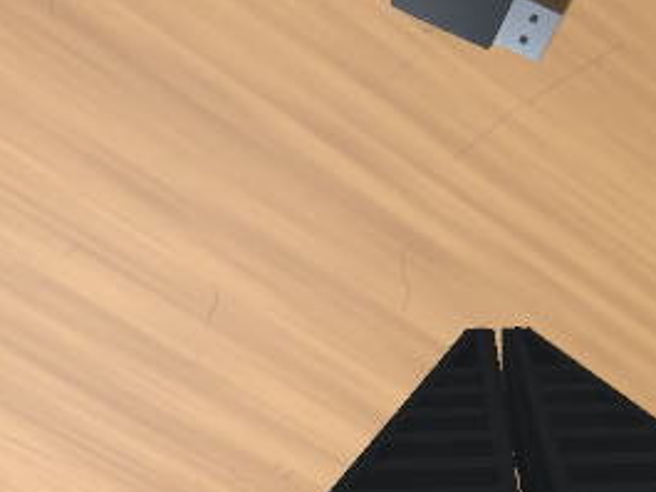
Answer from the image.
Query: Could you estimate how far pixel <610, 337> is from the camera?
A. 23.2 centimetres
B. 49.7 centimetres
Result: A
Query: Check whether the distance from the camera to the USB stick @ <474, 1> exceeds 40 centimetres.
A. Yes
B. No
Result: B
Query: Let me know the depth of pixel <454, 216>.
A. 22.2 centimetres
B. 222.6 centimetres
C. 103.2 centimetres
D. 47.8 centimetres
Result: A
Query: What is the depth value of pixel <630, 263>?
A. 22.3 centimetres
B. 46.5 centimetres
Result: A
